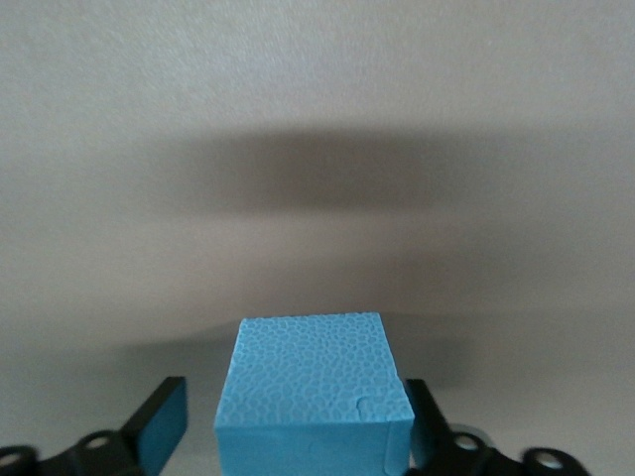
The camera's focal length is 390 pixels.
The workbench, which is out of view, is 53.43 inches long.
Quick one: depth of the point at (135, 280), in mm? The z-distance from the camera to the point at (135, 280) is 155 mm.
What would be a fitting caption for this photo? A blue textured block sits between two black gripper fingers against a plain pale background.
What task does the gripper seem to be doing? It seems to be grasping or about to grasp an object positioned between its fingers.
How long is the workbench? 53.43 inches
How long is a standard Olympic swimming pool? 50 metres
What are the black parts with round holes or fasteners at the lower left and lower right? They look like the two fingers of the gripper that the camera is mounted on.
